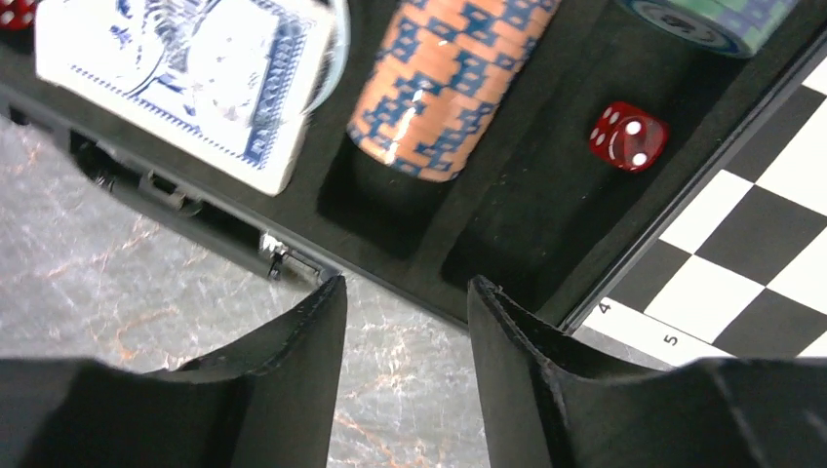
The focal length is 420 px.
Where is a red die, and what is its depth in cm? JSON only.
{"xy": [629, 135], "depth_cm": 13.3}
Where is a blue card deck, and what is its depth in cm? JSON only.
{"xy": [185, 78], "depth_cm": 13.5}
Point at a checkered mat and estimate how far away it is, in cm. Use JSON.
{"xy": [761, 224], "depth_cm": 17.9}
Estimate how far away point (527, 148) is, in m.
0.156
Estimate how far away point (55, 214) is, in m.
0.253
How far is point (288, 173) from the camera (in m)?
0.148
